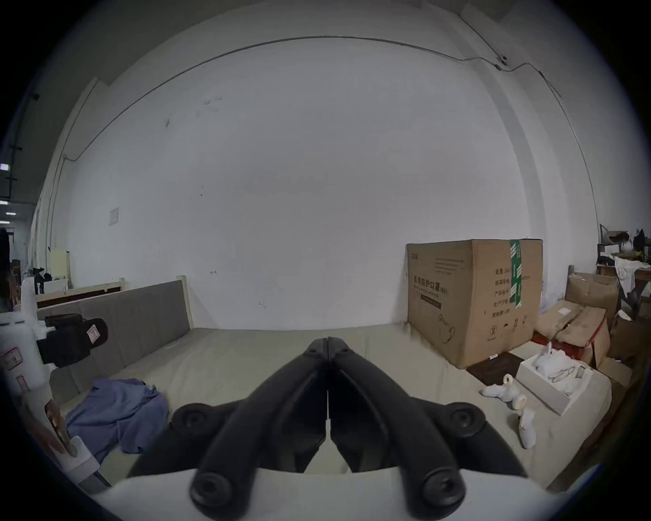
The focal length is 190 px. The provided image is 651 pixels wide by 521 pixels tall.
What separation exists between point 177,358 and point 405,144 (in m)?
1.843

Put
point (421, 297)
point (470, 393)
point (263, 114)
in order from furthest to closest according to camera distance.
point (263, 114)
point (421, 297)
point (470, 393)

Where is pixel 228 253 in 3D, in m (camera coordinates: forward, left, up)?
(1.139, 0.621, 0.046)

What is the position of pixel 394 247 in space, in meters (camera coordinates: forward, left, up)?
(1.132, -0.422, 0.080)

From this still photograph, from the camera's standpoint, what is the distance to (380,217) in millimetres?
1123

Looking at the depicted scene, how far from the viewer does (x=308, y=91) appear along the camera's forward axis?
1.071 m

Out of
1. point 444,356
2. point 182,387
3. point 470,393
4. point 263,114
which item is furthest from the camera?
point 263,114

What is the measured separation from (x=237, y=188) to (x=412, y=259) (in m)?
1.182

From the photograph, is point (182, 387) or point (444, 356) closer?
point (182, 387)

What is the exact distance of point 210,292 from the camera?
3.770 ft

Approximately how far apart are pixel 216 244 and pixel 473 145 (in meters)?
2.066

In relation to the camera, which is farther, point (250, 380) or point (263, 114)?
point (263, 114)

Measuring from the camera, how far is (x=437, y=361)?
2.091ft

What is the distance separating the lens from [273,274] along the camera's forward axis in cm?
114.2

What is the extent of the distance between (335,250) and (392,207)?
447mm

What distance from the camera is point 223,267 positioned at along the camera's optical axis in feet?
3.748

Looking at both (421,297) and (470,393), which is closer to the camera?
(470,393)

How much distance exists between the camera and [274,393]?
2.39 inches

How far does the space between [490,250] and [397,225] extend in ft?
2.118

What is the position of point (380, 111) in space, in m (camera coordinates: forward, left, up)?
(1.069, -0.394, 1.068)

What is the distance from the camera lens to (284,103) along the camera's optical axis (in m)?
1.080

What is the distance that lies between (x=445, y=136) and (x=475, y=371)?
149.9 cm

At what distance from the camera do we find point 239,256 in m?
1.139
